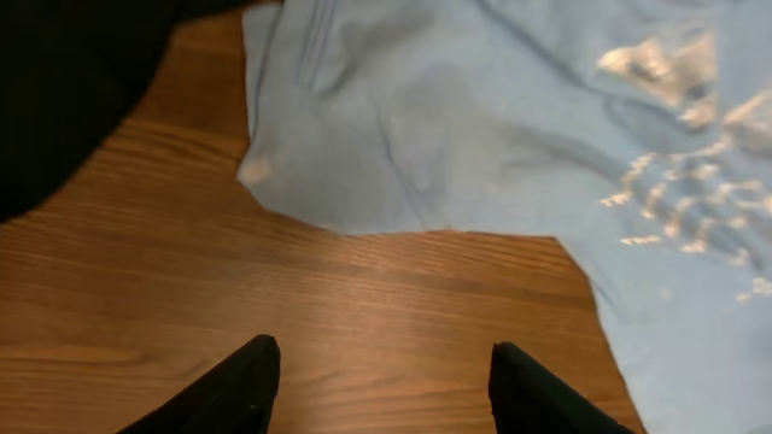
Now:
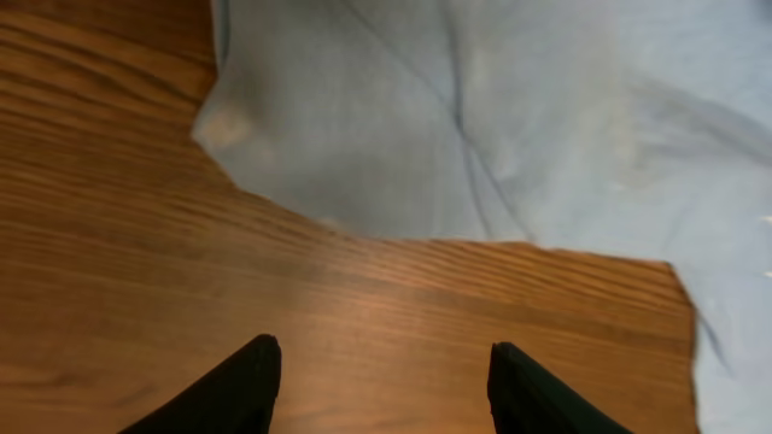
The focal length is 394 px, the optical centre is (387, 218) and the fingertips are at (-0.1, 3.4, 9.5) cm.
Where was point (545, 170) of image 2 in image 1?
[449, 181]
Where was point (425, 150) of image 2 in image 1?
[374, 176]
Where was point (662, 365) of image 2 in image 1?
[578, 321]
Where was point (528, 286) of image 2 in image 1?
[462, 263]
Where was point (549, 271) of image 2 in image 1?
[474, 251]
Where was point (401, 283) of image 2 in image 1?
[373, 267]
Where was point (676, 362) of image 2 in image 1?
[587, 317]
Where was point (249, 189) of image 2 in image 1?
[271, 209]
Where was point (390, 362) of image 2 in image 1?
[373, 329]
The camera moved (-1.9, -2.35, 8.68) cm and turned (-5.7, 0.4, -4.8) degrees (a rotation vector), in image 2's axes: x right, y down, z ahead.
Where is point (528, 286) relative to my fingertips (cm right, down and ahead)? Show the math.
Match in image 1: (462, 263)
Lens distortion: small
With the camera's turn undone = (462, 263) rotated by (5.7, -0.4, 4.8) degrees = (456, 230)
Disparity in x = 456 - 528 = -72 px
Pixels from centre = 456 - 387 = 69 px
Depth = (focal length · move right - pixels from centre · move ahead) / disparity = (394 · (-1.9) - 69 · 8.68) / (-72) = (-748.6 - 598.92) / (-72) = -1347.52 / (-72) = 18.7 cm
Right of the camera = (x - centre x) · depth / focal length = (528 - 387) · 18.7 / 394 = 6.7 cm
Down from the camera = (y - centre y) · depth / focal length = (286 - 218) · 18.7 / 394 = 3.2 cm
From the fingertips = (right, down, depth) - fingertips = (6.7, 3.2, 18.7) - (-0.1, 3.4, 9.5) = (6.8, -0.2, 9.2) cm
Is that point where the fingertips would close? no
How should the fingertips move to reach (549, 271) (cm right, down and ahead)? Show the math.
Match in image 1: (474, 251)
Lens distortion: small
With the camera's turn undone = (474, 251) rotated by (5.7, -0.4, 4.8) degrees = (469, 219)
Disparity in x = 469 - 549 = -80 px
Pixels from centre = 469 - 387 = 82 px
Depth = (focal length · move right - pixels from centre · move ahead) / disparity = (394 · (-1.9) - 82 · 8.68) / (-80) = (-748.6 - 711.76) / (-80) = -1460.36 / (-80) = 18.3 cm
Right of the camera = (x - centre x) · depth / focal length = (549 - 387) · 18.3 / 394 = 7.5 cm
Down from the camera = (y - centre y) · depth / focal length = (271 - 218) · 18.3 / 394 = 2.5 cm
From the fingertips = (right, down, depth) - fingertips = (7.5, 2.5, 18.3) - (-0.1, 3.4, 9.5) = (7.6, -0.9, 8.8) cm
Is that point where the fingertips would close? no
